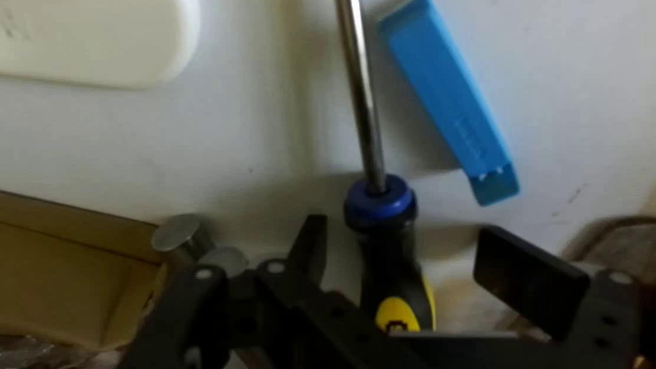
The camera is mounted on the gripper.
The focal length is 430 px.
what's the real distance point <462, 230> to the cardboard box at pixel <39, 264>
Measure in metres.
Answer:
0.155 m
what depth is the yellow screwdriver at pixel <390, 257> at
Measure in metres.
Answer:
0.133 m
Let me know the depth of the cardboard box at pixel <39, 264>. Measure in metres.
Answer:
0.158 m
Tell me how far into the scene point <425, 177> sits, measured from the camera. Measure in metres.
Answer:
0.138 m
Let me know the depth of point <373, 144>. Measure in metres.
Answer:
0.120 m
Less than 0.2 m between the lens and point <94, 95>? Yes or no?
Answer:
Yes
Where along the depth axis is point <462, 230>, counting from the camera, in metres?
Answer:
0.151 m
